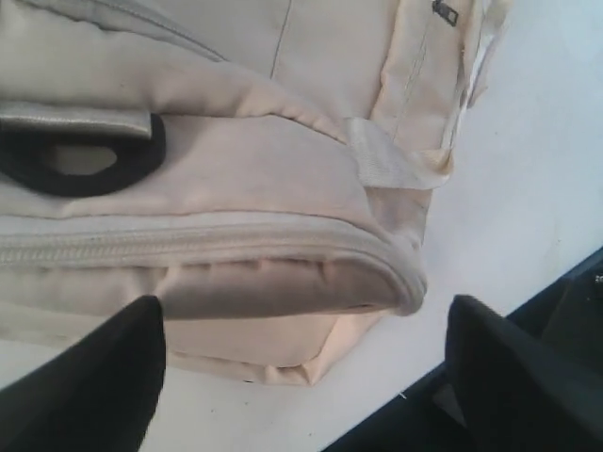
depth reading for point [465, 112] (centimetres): 43
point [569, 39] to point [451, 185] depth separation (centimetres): 13
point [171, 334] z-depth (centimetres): 26
